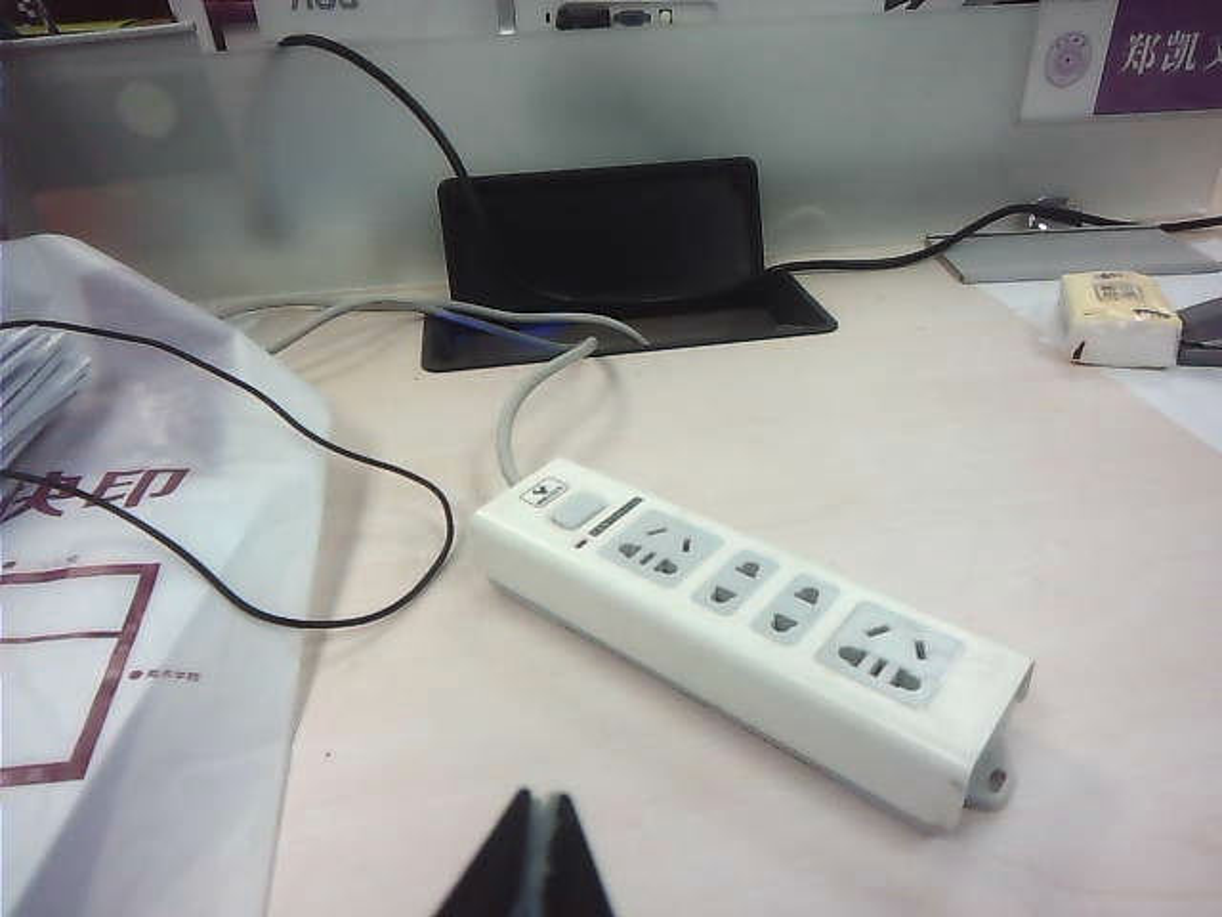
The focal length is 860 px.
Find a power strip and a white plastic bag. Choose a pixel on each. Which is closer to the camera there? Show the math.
Power strip: at (884, 696), depth ~ 24.8 cm
White plastic bag: at (146, 696), depth ~ 27.6 cm
Depths: 24.8 < 27.6
Closer to the camera: power strip
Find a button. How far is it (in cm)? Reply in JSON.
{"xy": [583, 505], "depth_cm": 33.4}
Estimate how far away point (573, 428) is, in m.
0.457
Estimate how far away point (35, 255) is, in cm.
44.8
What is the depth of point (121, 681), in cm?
27.9
